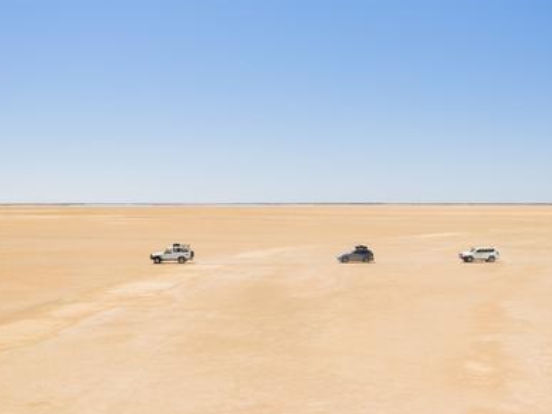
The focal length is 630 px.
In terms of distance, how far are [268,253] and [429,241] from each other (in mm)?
23361

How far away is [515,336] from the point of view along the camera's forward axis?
22947 mm

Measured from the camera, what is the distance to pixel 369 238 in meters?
78.0

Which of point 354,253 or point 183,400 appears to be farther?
point 354,253

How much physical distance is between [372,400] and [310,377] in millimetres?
2525

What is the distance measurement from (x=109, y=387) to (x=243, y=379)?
12.0ft

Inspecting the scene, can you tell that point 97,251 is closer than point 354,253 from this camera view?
No

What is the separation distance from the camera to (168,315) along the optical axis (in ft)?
90.6

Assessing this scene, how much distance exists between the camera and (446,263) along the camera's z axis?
159 feet

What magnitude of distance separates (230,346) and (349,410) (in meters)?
7.31

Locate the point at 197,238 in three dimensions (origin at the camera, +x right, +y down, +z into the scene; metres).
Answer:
(-9.64, 3.98, 78.22)

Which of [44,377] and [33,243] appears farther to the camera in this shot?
[33,243]

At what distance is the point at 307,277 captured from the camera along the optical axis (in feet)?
130

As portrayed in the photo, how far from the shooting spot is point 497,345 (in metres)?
21.7

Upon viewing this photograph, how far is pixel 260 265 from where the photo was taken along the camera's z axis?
4608 cm

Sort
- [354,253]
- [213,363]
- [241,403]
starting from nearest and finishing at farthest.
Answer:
[241,403]
[213,363]
[354,253]

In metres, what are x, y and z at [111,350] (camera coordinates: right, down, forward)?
(-5.54, 4.86, 21.35)

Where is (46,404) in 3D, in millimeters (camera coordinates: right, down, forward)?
(-5724, 4939, 15842)

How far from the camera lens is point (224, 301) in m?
31.0

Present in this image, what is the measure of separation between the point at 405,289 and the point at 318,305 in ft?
22.1

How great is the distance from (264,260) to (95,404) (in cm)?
3461

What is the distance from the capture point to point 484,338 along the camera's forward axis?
22745mm

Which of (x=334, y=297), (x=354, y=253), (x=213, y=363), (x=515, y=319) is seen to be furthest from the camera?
(x=354, y=253)
